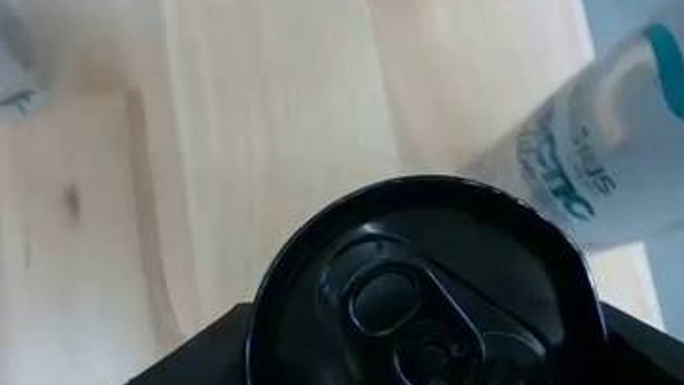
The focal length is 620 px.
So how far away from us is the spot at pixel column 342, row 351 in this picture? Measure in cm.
8.9
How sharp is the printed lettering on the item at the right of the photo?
Blurry and soft
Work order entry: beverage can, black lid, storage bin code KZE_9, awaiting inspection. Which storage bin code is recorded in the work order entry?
The recorded storage bin code is KZE_9.
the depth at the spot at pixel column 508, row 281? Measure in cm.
9.1
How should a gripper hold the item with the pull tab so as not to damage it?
Gently, around its sides
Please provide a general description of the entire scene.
A black can top with a ring pull is seen from close above at the bottom of the view, with dark shapes on either side of it. Behind it is a pale wooden surface with visible grain and a knot. A whitish container with teal and dark lettering lies at the right, and part of another whitish item appears at the upper left.
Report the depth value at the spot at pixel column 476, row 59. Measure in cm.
28.4
